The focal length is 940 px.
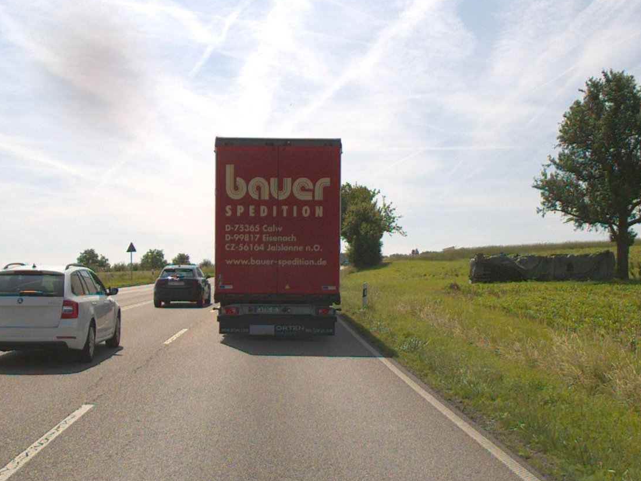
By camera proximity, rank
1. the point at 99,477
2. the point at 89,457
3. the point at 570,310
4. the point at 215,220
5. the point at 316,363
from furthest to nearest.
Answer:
the point at 570,310 → the point at 215,220 → the point at 316,363 → the point at 89,457 → the point at 99,477

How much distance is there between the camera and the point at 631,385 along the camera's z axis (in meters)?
11.5

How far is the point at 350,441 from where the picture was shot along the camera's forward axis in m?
8.17

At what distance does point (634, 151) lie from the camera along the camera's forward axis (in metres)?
53.8

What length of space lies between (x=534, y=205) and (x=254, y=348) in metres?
42.6

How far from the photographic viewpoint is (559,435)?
809 cm

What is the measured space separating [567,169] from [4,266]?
156 ft

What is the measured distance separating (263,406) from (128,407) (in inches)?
56.8

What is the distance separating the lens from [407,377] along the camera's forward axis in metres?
13.0

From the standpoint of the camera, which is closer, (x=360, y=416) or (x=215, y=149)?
(x=360, y=416)

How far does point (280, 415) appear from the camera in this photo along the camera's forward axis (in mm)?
9549

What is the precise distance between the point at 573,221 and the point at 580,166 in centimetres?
397

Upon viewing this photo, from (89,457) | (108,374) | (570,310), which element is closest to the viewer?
(89,457)

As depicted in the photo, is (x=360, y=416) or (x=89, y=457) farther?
(x=360, y=416)

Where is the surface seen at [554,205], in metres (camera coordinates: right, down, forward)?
(13.85, -1.98, 56.79)

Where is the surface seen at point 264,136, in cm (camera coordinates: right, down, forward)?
(-111, -195, 1860)

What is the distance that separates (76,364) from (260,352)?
13.1ft

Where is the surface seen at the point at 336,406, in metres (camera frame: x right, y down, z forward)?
(0.17, 1.71, 10.14)

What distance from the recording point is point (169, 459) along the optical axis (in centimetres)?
734

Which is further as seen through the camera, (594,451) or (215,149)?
(215,149)

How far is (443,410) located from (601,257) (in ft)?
165

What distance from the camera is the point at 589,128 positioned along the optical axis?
5447cm

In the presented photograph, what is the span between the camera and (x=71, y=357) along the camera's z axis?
13.2m
